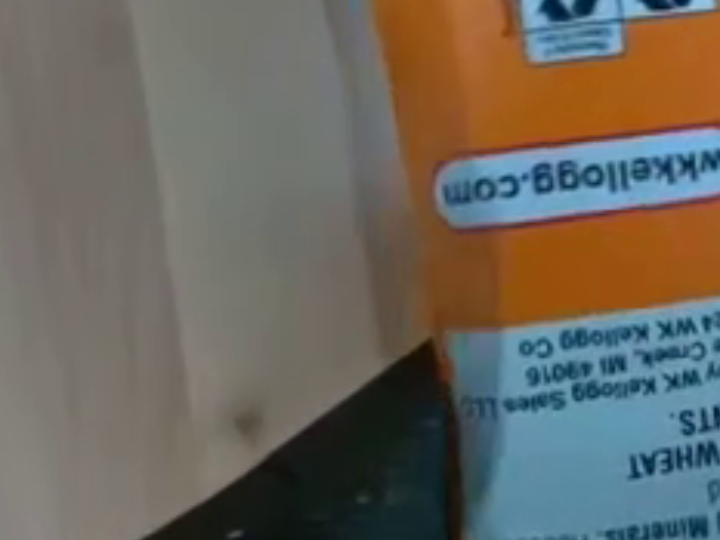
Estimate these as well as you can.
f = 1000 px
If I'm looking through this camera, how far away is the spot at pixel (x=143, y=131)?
In camera coordinates, the spot at pixel (x=143, y=131) has a depth of 172 mm.

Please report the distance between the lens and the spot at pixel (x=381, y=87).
From the lens, the spot at pixel (x=381, y=87) is about 163 mm away.

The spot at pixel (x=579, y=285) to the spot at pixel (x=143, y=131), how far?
The straight-line distance between the spot at pixel (x=579, y=285) and the spot at pixel (x=143, y=131) is 104 mm.

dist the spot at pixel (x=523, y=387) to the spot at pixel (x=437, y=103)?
The segment joining the spot at pixel (x=523, y=387) and the spot at pixel (x=437, y=103) has a length of 26 mm.

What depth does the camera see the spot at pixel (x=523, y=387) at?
The spot at pixel (x=523, y=387) appears at a camera distance of 88 mm.

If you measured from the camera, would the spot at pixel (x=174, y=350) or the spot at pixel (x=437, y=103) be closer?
Comparing how far the spot at pixel (x=174, y=350) and the spot at pixel (x=437, y=103) are from the camera, the nearer is the spot at pixel (x=437, y=103).

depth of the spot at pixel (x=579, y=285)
From where the picture was taken, the spot at pixel (x=579, y=285) is about 86 mm away.

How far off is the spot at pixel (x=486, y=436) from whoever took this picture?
From the viewpoint of this photo, the spot at pixel (x=486, y=436) is 89 mm away.

